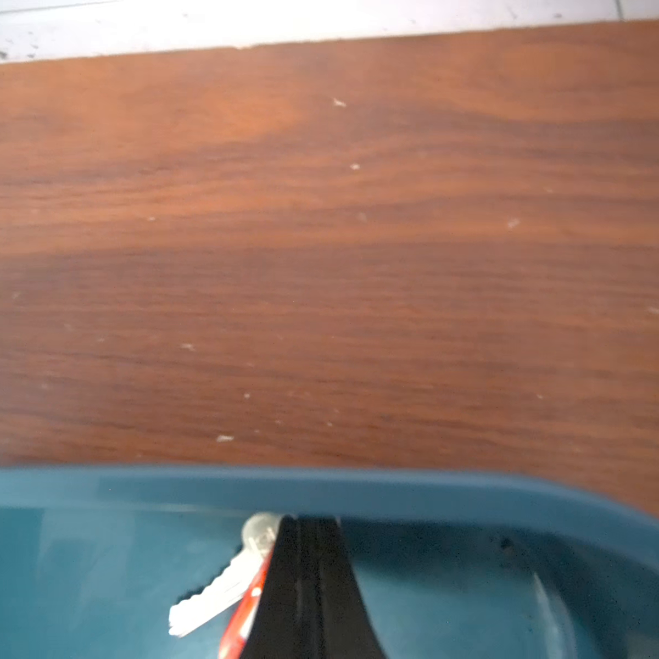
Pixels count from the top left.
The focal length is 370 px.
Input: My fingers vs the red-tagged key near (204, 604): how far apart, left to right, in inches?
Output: left by 1.1
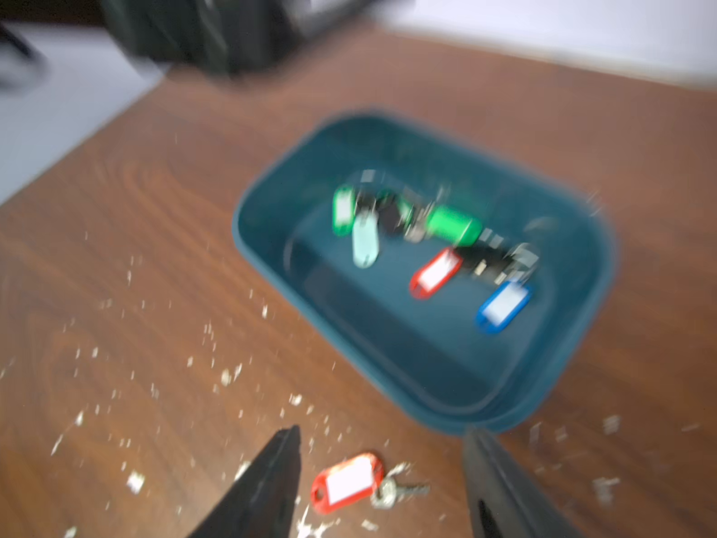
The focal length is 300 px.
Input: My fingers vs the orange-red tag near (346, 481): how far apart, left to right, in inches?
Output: left by 0.6
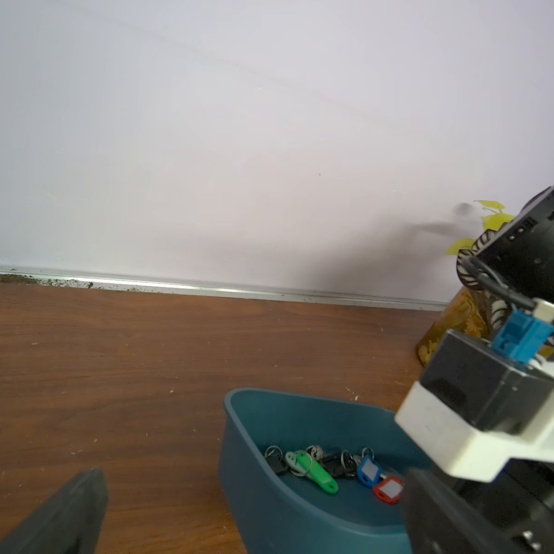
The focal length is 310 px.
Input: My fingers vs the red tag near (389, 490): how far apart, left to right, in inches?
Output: right by 5.5
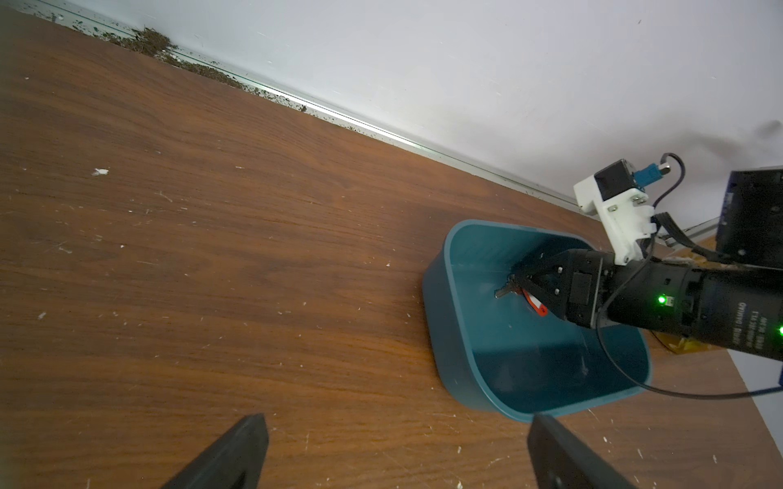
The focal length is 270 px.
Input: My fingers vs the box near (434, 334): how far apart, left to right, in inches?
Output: right by 1.5
